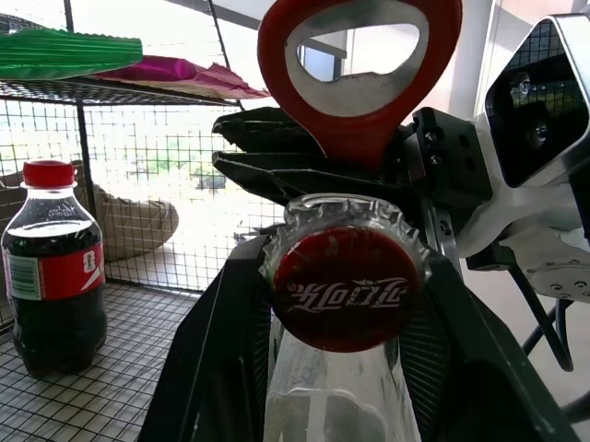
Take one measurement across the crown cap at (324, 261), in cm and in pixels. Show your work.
Physical size ≈ 3.1 cm
Endpoints: (275, 237), (414, 305)
Size in the image = sqrt((414 - 275)^2 + (305 - 237)^2) = 155 px
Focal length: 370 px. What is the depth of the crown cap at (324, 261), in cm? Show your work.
Distance from the camera = focal length * physical size / size in the image = 370 * 3.1 / 155 = 7.4 cm
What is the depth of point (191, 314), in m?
0.068
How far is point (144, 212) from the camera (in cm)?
48.2
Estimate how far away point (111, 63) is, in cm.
14.4
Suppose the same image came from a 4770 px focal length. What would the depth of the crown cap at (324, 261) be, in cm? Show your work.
Distance from the camera = focal length * physical size / size in the image = 4770 * 3.1 / 155 = 95.4 cm
